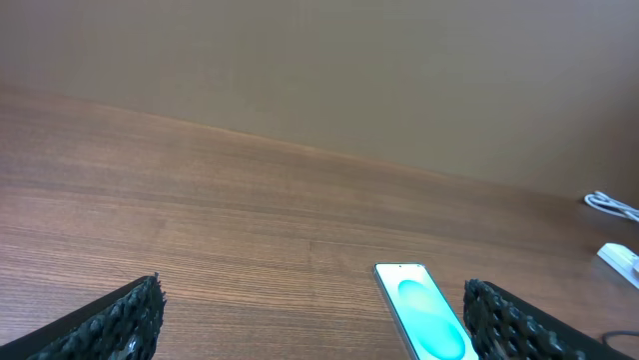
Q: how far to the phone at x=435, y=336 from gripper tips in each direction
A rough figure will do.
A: Right: 11 cm; down: 20 cm; forward: 14 cm.
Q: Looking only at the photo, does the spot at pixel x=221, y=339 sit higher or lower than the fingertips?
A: Lower.
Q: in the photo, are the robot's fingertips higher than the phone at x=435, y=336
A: Yes.
